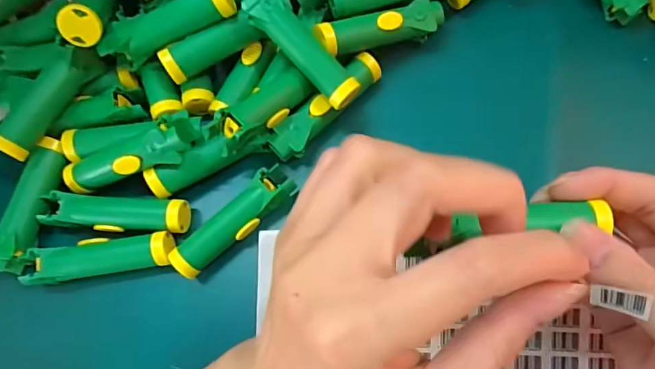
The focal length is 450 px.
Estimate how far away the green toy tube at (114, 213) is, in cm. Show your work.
Edges: (44, 210), (191, 218)
True size ~ 8.5 cm
Size in the image = sqrt((191 - 44)**2 + (218 - 210)**2) = 147 px
Distance = focal length * true size / size in the image = 450 * 8.5 / 147 = 26.0 cm
